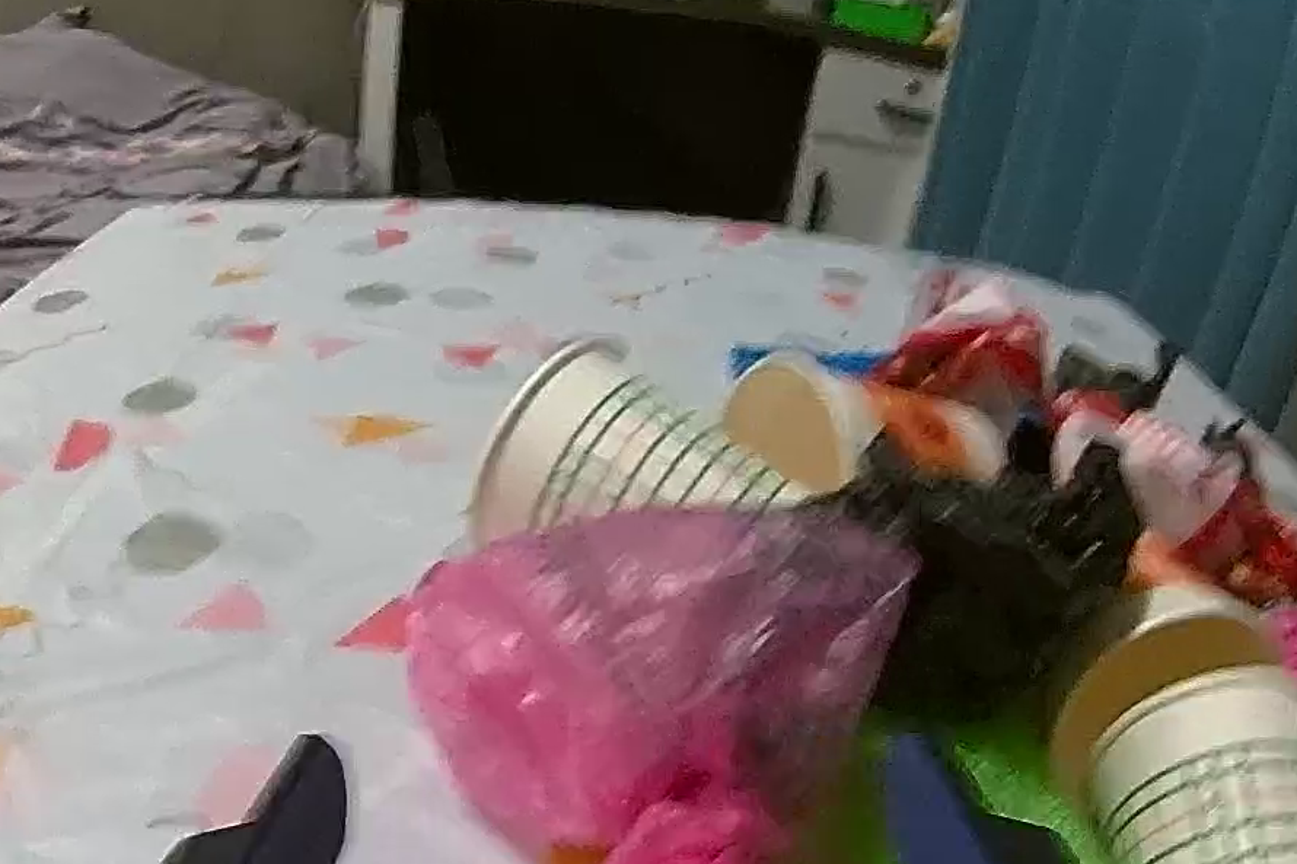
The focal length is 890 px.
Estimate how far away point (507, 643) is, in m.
0.175
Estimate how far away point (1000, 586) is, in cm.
18.6
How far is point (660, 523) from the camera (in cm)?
17.3
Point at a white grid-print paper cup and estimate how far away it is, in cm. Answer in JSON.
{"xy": [1216, 813], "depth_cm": 15.5}
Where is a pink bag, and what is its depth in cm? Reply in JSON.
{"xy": [649, 688], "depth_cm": 15.8}
